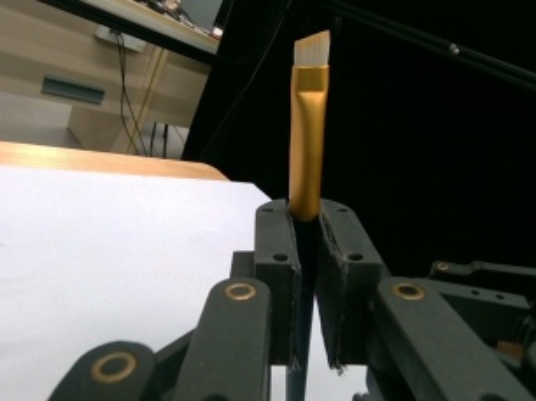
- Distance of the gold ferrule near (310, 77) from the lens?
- 90 mm
